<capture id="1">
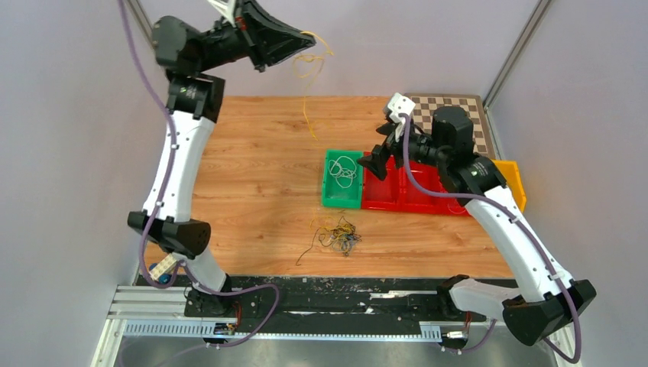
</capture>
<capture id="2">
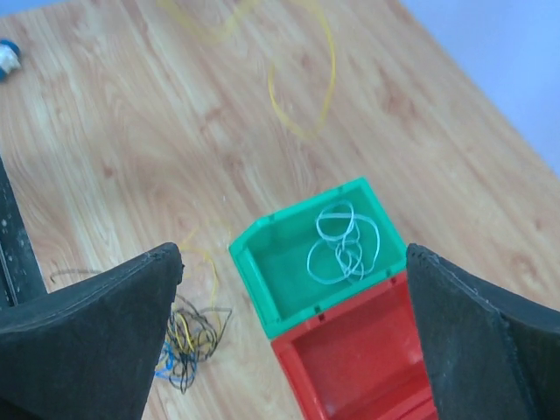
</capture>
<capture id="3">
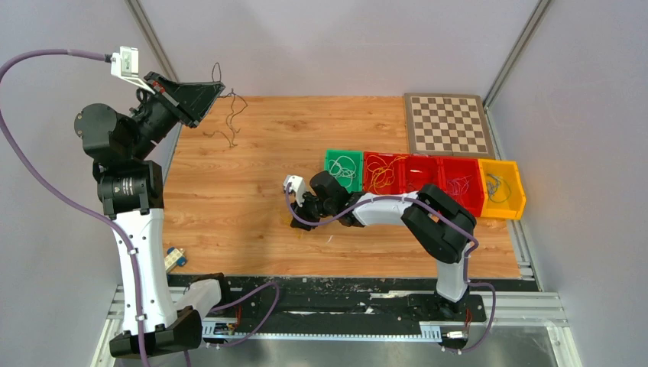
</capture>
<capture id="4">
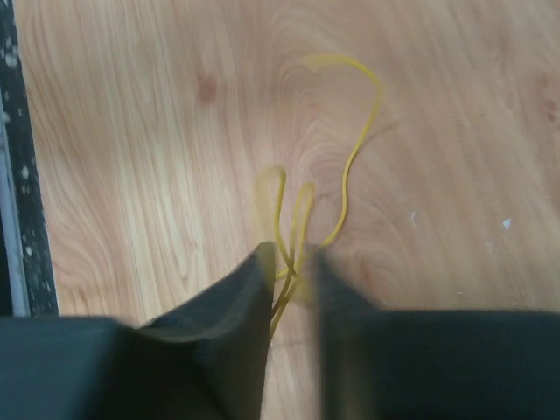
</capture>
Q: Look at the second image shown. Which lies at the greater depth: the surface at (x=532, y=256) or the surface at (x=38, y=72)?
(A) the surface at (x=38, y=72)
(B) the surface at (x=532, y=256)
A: (A)
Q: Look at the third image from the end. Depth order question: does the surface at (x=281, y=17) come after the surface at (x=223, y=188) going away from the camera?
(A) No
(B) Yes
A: (B)
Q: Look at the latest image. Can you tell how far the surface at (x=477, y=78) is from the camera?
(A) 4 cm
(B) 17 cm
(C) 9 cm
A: (B)
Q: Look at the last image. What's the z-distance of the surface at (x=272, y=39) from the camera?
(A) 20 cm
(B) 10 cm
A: (A)
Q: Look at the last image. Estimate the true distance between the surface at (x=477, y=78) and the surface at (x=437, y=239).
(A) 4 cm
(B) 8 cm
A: (B)
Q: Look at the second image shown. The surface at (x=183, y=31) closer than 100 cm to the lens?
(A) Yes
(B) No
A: (A)
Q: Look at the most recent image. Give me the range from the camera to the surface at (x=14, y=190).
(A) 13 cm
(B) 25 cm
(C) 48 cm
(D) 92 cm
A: (B)
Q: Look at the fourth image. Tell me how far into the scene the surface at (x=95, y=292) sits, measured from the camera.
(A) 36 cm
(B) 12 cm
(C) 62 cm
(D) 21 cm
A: (D)
